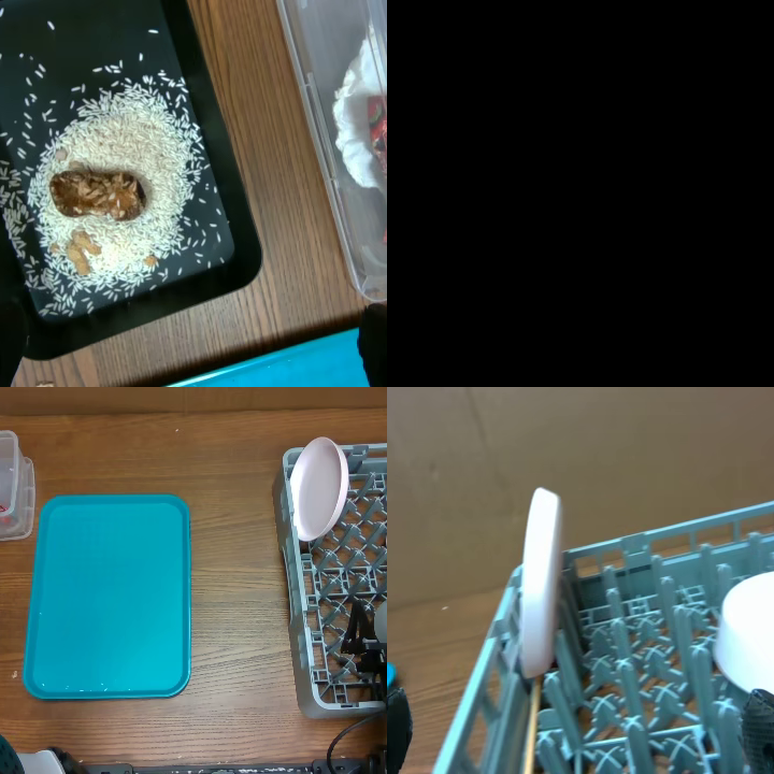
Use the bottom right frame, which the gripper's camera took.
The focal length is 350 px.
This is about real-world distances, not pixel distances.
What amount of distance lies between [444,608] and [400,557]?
0.127m

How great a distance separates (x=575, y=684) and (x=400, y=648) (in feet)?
1.192

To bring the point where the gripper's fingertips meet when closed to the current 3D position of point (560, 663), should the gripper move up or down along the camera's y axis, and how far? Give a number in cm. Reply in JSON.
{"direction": "down", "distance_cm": 3.8}

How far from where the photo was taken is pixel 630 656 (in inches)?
11.69

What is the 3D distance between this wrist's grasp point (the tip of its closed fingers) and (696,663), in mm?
166

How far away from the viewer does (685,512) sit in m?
0.597

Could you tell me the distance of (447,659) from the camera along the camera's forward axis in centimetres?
48.4

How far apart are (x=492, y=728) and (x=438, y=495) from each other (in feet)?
1.473

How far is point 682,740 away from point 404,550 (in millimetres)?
576

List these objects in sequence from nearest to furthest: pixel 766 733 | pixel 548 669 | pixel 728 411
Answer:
pixel 766 733, pixel 548 669, pixel 728 411

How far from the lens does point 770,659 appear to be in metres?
0.229

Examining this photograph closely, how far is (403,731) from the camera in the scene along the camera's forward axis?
92 mm

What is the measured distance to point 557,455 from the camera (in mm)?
554

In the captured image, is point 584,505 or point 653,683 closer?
point 653,683

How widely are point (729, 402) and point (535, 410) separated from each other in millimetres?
290

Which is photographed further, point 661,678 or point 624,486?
point 624,486

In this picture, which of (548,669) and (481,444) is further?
(481,444)

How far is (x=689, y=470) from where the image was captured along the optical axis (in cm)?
56.4

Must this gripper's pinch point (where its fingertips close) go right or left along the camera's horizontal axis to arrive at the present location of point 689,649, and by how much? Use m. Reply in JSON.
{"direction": "right", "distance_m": 0.093}

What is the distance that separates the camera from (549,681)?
247 mm

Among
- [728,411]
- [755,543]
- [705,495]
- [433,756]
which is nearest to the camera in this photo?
[433,756]

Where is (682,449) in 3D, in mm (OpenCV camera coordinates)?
(160, -208, 549)

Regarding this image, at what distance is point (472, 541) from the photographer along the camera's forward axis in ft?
2.039

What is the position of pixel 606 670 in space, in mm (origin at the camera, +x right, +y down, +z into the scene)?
(25, 87, 341)

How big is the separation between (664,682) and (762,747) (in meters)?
0.264

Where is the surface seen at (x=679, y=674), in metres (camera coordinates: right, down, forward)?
(0.092, 0.087, 0.325)

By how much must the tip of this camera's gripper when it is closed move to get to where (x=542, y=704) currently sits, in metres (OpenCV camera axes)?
(-0.036, 0.086, 0.243)
